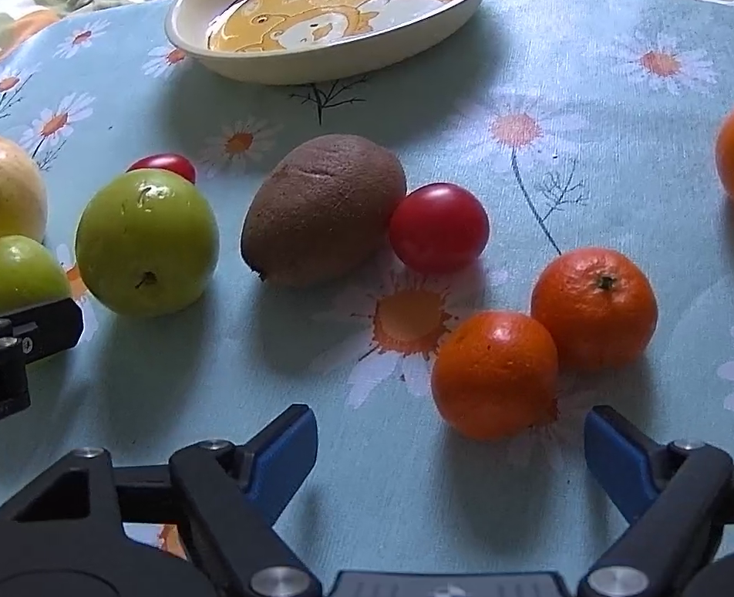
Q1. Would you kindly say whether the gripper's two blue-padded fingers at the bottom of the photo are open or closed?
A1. The two blue-padded fingers are open, with a clear gap between them.

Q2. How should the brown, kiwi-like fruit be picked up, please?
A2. Please grip it gently around its sides with light, even pressure, so that it isn't bruised.

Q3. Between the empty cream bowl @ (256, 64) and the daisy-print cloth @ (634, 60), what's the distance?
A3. approx. 189 millimeters

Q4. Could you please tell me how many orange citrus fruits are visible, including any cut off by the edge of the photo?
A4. There are three orange citrus fruits visible, one of them cut off by the right edge.

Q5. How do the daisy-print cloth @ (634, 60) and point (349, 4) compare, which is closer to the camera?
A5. the daisy-print cloth @ (634, 60)

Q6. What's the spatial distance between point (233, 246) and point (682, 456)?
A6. approx. 186 millimeters

